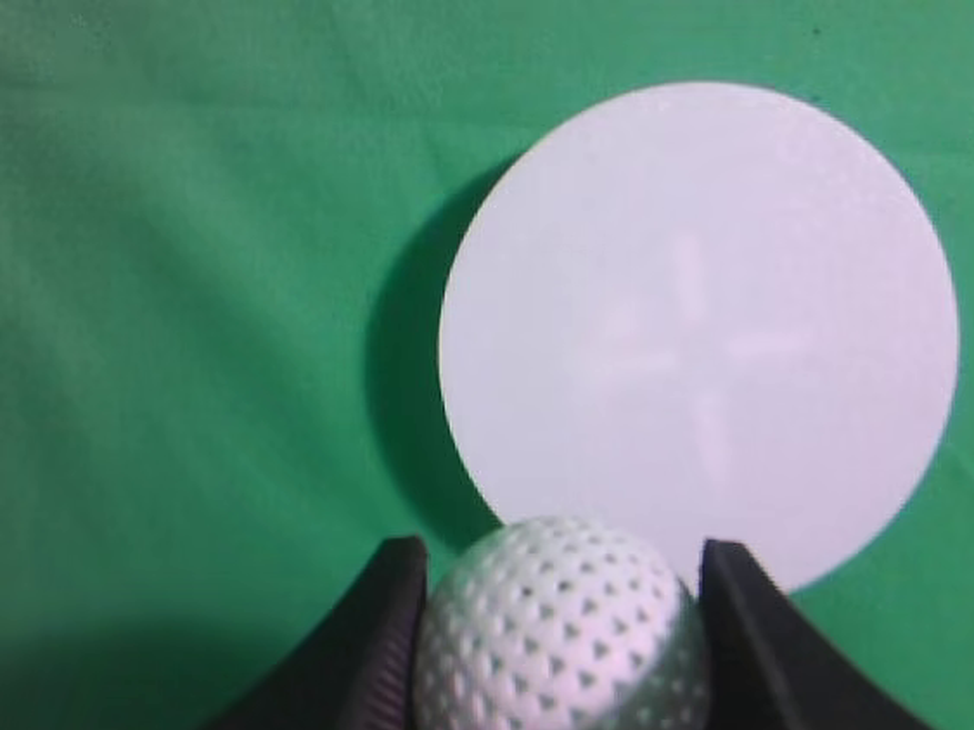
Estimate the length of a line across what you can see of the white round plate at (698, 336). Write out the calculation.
True size ≈ 11.8 cm
Edge pixels: (463, 243), (946, 416)
Size in pixels = sqrt((946 - 463)^2 + (416 - 243)^2) = 513 px
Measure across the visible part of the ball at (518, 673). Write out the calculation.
True size ≈ 3.4 cm
Edge pixels: (416, 673), (706, 673)
Size in pixels = 706 - 416 = 290 px
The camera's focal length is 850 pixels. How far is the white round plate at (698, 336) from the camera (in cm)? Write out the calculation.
Depth = focal length * true size / size in pixels = 850 * 11.8 / 513 = 19.6 cm
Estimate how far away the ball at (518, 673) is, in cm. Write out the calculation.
Depth = focal length * true size / size in pixels = 850 * 3.4 / 290 = 10.0 cm
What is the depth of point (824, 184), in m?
0.194
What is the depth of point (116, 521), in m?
0.223
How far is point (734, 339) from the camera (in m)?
0.198
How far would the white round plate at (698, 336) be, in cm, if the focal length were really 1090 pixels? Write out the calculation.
Depth = focal length * true size / size in pixels = 1090 * 11.8 / 513 = 25.1 cm
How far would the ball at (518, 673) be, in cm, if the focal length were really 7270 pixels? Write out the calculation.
Depth = focal length * true size / size in pixels = 7270 * 3.4 / 290 = 85.2 cm
